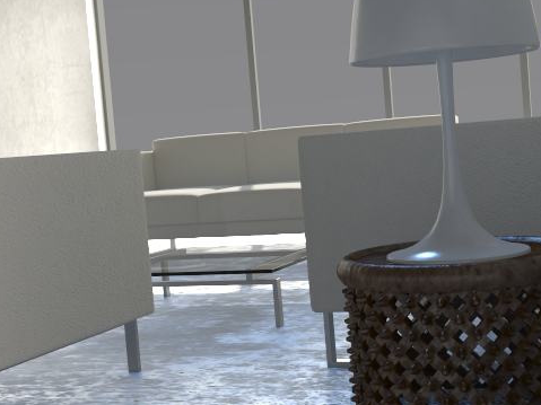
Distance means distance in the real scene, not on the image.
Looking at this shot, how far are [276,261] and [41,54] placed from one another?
518 cm

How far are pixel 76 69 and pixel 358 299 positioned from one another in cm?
641

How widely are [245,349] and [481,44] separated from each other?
4.73 feet

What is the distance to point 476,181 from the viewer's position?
7.54ft

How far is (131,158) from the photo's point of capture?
2598mm

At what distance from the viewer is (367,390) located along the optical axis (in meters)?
1.78

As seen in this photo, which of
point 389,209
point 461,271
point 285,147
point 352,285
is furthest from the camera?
point 285,147

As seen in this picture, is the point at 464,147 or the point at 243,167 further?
the point at 243,167

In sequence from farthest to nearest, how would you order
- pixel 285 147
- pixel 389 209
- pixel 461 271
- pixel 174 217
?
pixel 285 147
pixel 174 217
pixel 389 209
pixel 461 271

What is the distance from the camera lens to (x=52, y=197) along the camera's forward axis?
2275 millimetres

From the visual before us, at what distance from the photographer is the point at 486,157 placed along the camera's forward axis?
7.50 ft

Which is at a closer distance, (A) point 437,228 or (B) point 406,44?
(B) point 406,44

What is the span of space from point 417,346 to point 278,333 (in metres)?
1.40

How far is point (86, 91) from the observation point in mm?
7824

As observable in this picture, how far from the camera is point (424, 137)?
2338 mm

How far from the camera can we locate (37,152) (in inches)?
317

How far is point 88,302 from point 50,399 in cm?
27

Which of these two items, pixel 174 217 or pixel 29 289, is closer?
pixel 29 289

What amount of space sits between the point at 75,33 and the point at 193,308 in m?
4.65

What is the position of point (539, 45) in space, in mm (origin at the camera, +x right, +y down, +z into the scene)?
(477, -279, 1767)

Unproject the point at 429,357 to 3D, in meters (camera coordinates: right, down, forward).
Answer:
(0.27, 0.26, 1.67)

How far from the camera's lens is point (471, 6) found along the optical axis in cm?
167

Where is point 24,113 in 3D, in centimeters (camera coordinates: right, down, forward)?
(-197, -71, 807)
